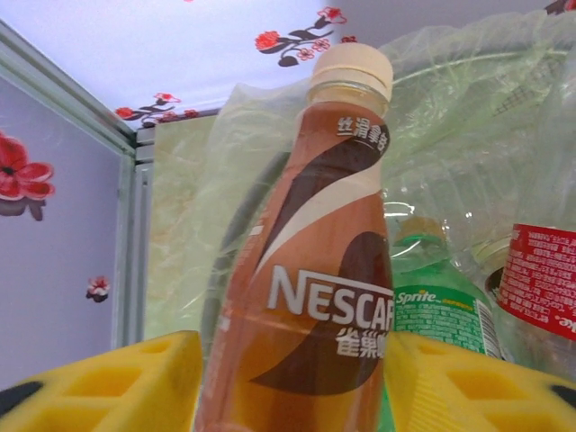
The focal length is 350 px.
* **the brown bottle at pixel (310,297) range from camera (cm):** 9.0
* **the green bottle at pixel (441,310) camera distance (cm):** 14.8
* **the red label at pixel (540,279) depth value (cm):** 11.3
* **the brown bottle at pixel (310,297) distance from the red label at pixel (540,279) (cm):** 7.9
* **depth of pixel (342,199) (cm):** 10.3
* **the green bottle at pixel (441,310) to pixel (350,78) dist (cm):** 10.1
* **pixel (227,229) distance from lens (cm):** 15.3
